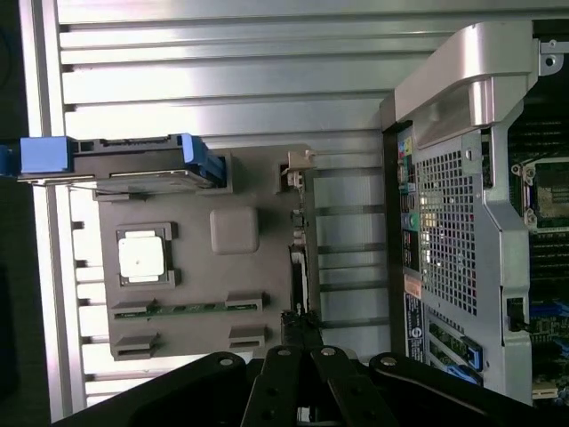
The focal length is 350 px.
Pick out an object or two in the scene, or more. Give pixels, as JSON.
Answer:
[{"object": "gpu", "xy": [300, 258]}, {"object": "tray", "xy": [196, 195]}]

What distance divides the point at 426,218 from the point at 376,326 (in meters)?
0.138

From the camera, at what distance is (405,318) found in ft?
1.166

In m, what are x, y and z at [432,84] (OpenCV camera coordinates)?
(0.102, -0.091, 0.239)

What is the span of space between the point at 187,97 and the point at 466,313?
0.318 meters

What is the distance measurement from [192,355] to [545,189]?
0.398 metres

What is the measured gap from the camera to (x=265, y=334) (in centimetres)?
34.9

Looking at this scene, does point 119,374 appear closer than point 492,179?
No

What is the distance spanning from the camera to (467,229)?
0.235 metres

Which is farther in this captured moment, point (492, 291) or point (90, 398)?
point (90, 398)

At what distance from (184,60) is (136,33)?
2.21 inches

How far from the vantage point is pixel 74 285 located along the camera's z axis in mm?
358

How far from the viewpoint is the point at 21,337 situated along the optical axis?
1.208m

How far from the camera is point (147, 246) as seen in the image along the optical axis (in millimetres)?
338

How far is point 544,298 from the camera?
0.354 m

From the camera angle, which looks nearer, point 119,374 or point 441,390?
point 441,390

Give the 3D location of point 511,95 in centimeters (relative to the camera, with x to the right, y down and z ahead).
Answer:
(13.2, -7.1, 20.1)

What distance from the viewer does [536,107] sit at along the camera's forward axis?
1.133 ft
